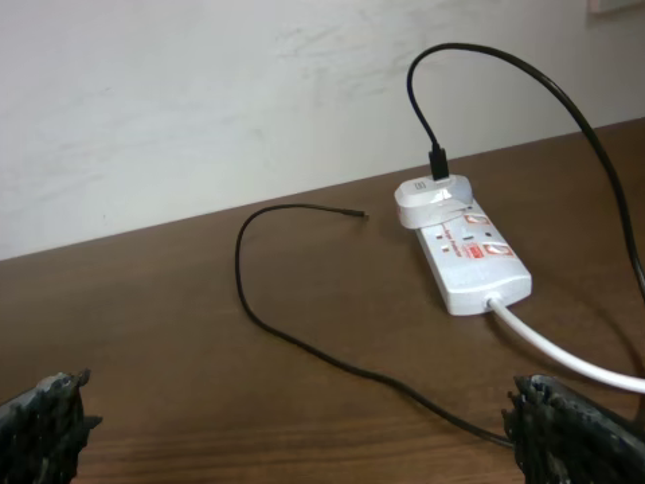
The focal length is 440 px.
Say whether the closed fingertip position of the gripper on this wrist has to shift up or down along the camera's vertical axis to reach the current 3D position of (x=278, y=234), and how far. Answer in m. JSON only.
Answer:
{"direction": "up", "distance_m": 0.044}

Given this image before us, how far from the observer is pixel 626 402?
0.856ft

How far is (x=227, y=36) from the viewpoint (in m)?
0.526

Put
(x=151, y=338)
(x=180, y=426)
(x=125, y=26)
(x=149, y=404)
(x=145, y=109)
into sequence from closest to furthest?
(x=180, y=426) < (x=149, y=404) < (x=151, y=338) < (x=125, y=26) < (x=145, y=109)

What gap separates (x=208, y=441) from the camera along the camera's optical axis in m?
0.297

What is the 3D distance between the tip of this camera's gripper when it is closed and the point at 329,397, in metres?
0.228

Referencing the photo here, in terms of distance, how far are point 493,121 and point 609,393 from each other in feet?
1.321

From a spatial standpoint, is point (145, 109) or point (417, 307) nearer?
point (417, 307)

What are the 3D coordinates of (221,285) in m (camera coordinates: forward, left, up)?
(0.467, 0.110, -0.047)

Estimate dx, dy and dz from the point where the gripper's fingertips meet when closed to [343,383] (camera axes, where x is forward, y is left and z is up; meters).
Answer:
(0.223, -0.021, -0.068)

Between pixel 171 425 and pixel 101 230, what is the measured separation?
439 millimetres

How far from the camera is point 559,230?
0.421 metres

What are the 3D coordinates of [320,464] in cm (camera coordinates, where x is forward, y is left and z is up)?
(26.7, 0.2, -13.6)

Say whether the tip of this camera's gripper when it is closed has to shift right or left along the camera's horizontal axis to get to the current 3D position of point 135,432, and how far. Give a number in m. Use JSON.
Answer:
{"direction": "left", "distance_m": 0.134}

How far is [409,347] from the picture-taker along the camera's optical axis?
0.335m

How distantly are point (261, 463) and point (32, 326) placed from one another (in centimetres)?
36.2

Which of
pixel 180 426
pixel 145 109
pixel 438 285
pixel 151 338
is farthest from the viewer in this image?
pixel 145 109

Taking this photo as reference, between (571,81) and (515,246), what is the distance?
0.283 m

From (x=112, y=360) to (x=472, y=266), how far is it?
13.04 inches

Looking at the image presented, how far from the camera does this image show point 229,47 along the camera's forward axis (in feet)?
1.745

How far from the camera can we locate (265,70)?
54.5 centimetres

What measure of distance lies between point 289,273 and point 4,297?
16.08 inches

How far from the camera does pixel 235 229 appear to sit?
0.578m

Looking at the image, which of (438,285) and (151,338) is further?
(151,338)

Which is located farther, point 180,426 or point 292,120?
point 292,120

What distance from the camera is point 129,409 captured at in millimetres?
338

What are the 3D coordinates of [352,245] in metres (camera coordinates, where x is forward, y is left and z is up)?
(0.477, -0.032, -0.004)
